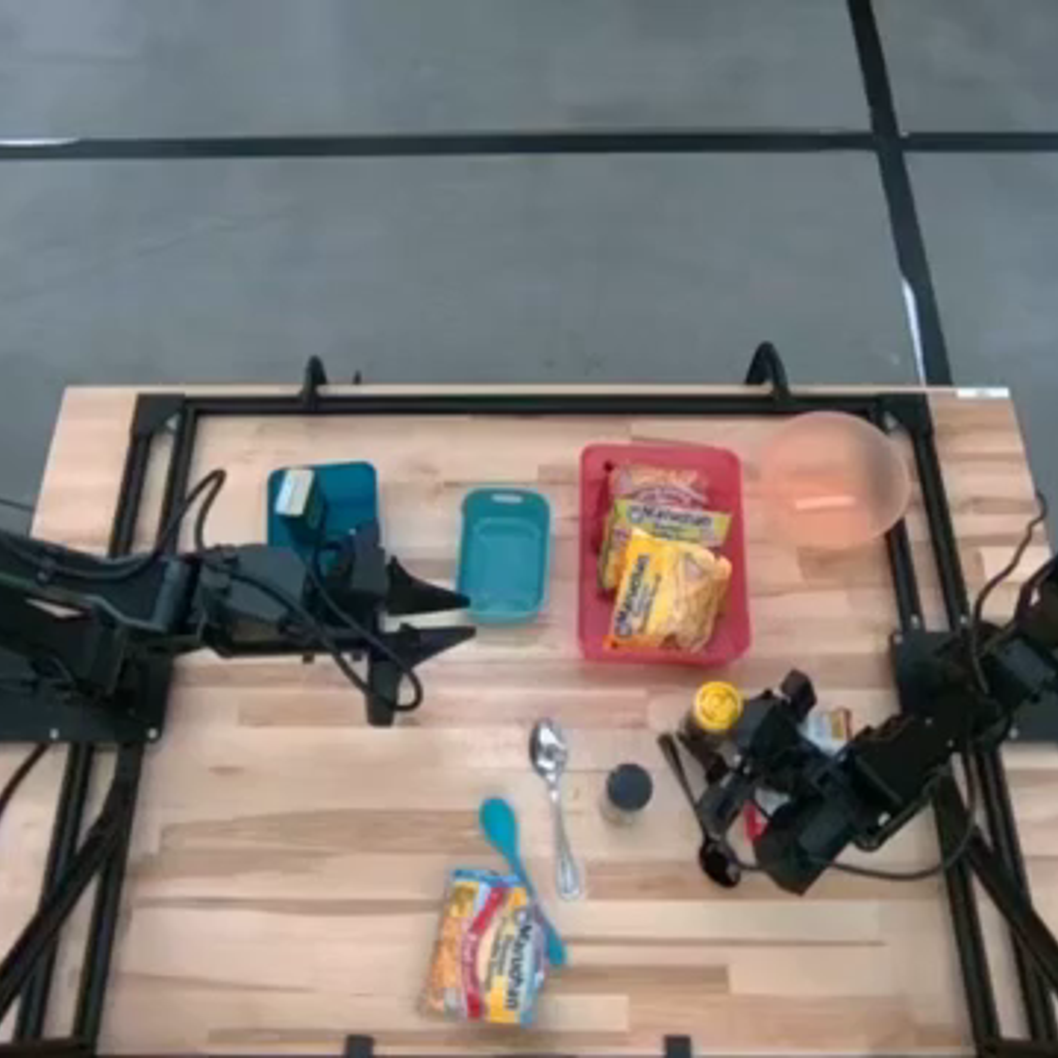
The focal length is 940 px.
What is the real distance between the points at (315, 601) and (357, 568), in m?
0.063
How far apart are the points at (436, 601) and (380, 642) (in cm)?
8.1
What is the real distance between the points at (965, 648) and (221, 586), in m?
0.676
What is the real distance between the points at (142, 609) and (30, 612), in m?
0.197
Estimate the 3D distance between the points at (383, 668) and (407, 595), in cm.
9.5
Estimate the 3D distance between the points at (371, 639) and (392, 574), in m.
0.065
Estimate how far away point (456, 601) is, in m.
0.824
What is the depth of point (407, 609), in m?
0.833
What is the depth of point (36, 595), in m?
0.716
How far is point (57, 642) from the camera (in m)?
0.874
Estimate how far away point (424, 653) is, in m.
0.801
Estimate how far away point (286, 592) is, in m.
0.685
